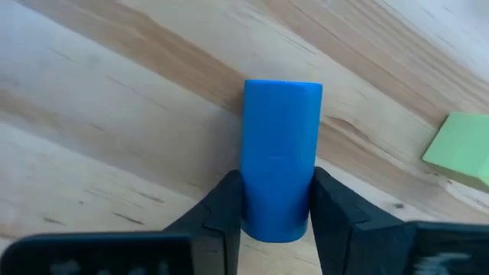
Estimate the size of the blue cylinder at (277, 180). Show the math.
Physical size: about 5.9 cm
Edges: (274, 241), (283, 81)
Size in pixels = sqrt((283 - 274)^2 + (241 - 81)^2) = 160 px
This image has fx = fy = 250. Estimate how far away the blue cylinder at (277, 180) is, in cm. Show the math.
Depth = focal length * physical size / size in pixels = 250 * 5.9 / 160 = 9.2 cm
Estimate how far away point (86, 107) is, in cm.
9.9
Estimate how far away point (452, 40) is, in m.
0.126
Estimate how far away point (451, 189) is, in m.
0.147
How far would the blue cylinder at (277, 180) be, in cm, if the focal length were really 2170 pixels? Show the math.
Depth = focal length * physical size / size in pixels = 2170 * 5.9 / 160 = 80.0 cm
